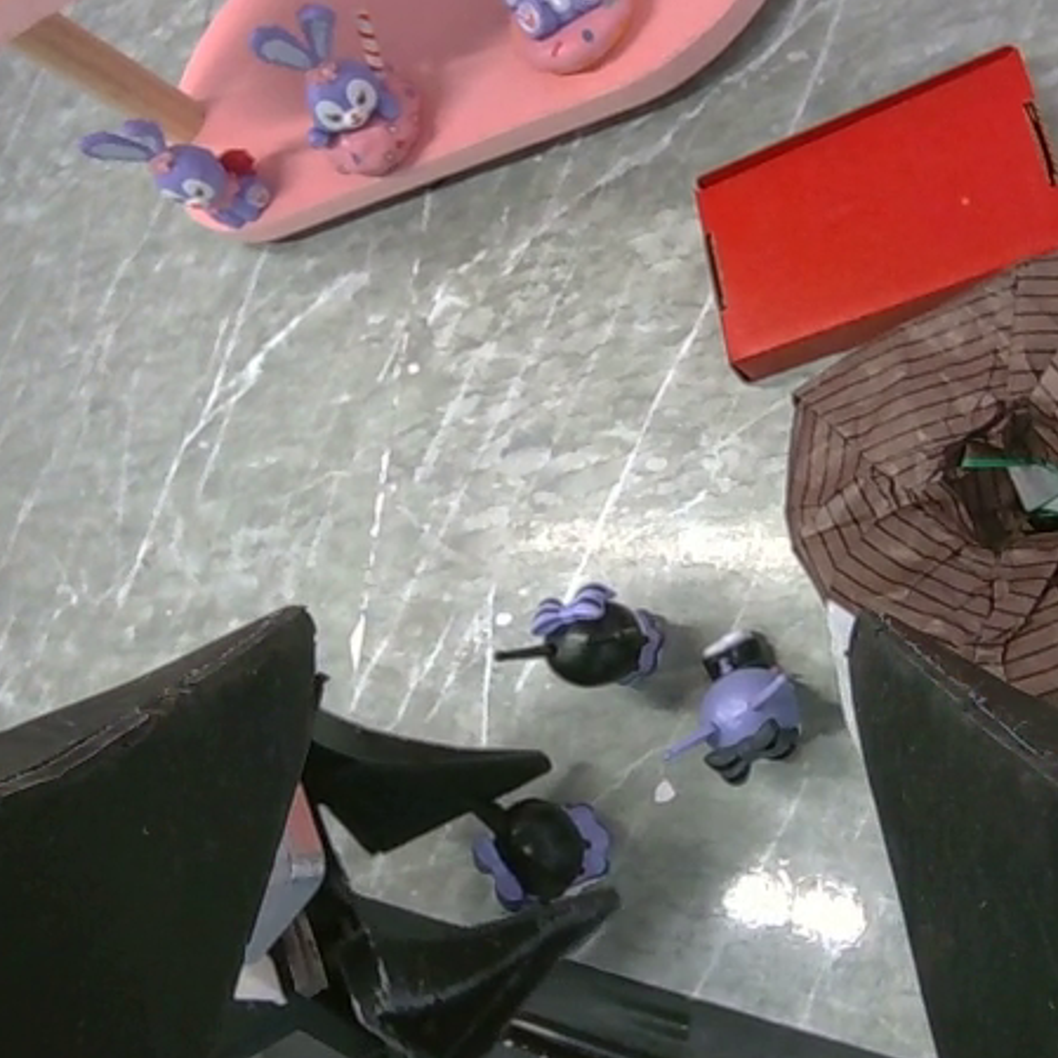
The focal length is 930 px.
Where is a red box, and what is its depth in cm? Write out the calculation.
Position in the image: (865, 217)
Edge pixels: (715, 287), (1048, 145)
Apparent size = √((1048 − 715)² + (287 − 145)²) = 362 px
Real size ≈ 12.6 cm
Distance from the camera = focal length × real size ÷ apparent size = 930 × 12.6 ÷ 362 = 32.4 cm
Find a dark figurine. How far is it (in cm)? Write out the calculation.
Position in the image: (599, 642)
Edge pixels: (569, 683), (600, 584)
Apparent size = √((600 − 569)² + (683 − 584)²) = 104 px
Real size ≈ 3.9 cm
Distance from the camera = focal length × real size ÷ apparent size = 930 × 3.9 ÷ 104 = 34.9 cm
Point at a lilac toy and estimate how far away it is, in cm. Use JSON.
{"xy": [201, 180], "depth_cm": 47.1}
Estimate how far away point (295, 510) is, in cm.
49.4
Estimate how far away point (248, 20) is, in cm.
54.5
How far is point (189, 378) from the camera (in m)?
0.558
